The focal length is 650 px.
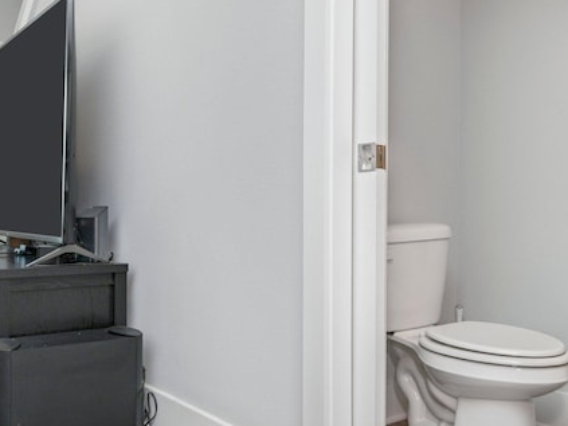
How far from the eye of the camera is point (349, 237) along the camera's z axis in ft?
4.88

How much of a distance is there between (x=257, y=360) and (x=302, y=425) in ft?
0.81

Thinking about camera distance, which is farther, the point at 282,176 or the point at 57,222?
the point at 57,222

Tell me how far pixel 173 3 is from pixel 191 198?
647 millimetres

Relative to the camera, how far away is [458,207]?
2589 millimetres

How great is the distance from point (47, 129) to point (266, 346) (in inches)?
48.9

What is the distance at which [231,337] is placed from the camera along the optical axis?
6.00 feet

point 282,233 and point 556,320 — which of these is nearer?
point 282,233

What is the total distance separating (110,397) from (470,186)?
1545 millimetres

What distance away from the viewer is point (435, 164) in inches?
98.2

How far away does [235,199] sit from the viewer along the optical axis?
182 centimetres

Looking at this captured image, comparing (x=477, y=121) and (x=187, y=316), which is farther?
(x=477, y=121)

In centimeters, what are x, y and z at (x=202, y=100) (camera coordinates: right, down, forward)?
(-25, -34, 199)

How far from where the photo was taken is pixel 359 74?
1.50m

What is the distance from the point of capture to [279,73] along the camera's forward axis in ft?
5.46

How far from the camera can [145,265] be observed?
2.31 meters

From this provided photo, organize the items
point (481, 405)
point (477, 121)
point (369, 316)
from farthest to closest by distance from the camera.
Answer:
point (477, 121)
point (481, 405)
point (369, 316)

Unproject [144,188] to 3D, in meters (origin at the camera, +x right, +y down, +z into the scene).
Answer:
(-0.49, -0.08, 2.33)

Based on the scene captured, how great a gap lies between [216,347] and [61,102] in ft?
3.35

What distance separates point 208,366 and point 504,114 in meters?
1.44

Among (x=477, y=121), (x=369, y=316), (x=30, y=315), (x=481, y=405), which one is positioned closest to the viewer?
(x=369, y=316)

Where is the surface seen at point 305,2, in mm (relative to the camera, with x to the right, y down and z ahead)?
(52, -502, 1553)

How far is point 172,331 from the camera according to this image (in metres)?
2.13
